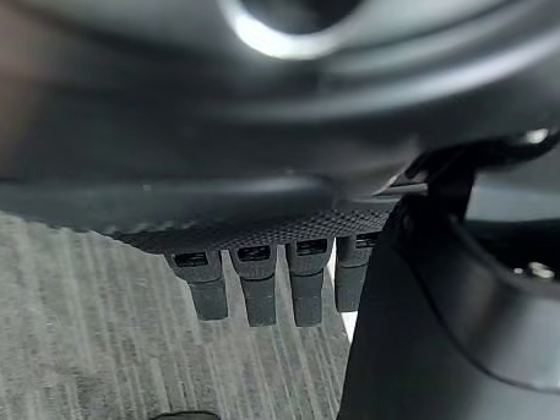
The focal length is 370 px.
deeper of point (118, 92) and point (86, 383): Point (86, 383).
viewer distance to point (509, 292): 4.8 cm.
point (179, 64) distance from point (509, 292): 5.5 cm.
point (271, 161) camera depth: 6.1 cm.
